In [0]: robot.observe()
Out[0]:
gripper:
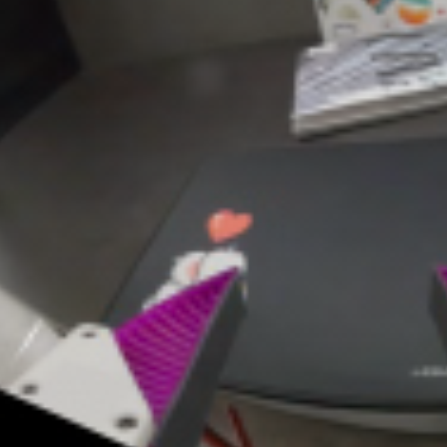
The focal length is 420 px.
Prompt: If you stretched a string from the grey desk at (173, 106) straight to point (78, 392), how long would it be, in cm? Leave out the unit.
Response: 56.3

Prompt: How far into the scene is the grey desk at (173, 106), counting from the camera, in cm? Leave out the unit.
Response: 60.8

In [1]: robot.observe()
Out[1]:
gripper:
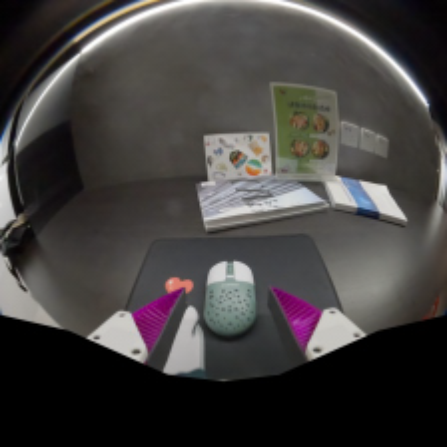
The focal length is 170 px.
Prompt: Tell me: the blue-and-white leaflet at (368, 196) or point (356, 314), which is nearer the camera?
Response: point (356, 314)

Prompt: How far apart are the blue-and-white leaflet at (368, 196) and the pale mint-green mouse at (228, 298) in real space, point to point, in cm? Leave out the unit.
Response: 50.9

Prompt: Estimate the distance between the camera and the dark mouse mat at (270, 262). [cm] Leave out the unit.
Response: 26.0

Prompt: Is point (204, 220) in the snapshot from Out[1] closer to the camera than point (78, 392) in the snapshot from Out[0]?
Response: nope

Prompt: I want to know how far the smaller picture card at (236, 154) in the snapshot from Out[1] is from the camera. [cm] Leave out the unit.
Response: 51.8

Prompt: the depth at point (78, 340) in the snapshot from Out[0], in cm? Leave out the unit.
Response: 11.2

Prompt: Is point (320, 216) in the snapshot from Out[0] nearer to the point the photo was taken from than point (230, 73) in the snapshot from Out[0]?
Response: yep

